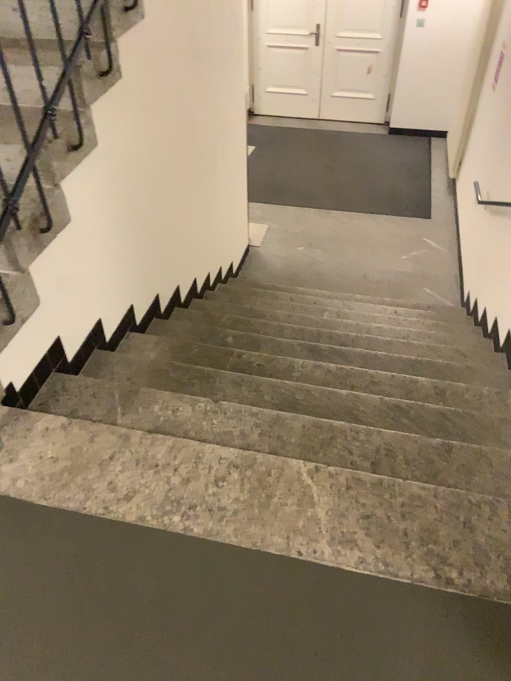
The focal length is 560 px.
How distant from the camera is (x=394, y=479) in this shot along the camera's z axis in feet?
5.29

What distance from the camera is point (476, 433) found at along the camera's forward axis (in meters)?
2.08

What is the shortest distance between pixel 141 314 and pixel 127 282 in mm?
279

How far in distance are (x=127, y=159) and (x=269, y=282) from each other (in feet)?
6.88

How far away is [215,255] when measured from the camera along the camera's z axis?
4.30m

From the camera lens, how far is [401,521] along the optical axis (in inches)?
59.4

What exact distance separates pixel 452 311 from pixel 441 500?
9.64 feet

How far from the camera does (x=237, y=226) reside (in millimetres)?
4945

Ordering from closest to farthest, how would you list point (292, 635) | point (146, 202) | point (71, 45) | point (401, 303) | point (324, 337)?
point (292, 635)
point (71, 45)
point (146, 202)
point (324, 337)
point (401, 303)

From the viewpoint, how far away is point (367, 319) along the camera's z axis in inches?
146

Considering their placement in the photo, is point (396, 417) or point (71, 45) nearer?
point (71, 45)

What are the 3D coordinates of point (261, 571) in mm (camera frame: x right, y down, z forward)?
(16, 596, 1407)

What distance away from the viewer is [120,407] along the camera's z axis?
2018 millimetres

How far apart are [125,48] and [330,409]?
1674mm

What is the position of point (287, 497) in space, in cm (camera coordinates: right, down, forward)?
(9, 46, 157)

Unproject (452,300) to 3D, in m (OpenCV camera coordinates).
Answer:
(1.58, -0.26, 4.51)

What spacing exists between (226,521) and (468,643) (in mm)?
640

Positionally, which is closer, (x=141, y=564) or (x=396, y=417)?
(x=141, y=564)

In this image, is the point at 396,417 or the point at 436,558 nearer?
the point at 436,558

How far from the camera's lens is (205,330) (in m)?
3.07

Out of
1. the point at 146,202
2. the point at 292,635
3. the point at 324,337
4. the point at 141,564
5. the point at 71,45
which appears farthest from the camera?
the point at 324,337

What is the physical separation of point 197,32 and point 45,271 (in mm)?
1856

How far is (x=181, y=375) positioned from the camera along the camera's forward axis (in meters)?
2.37
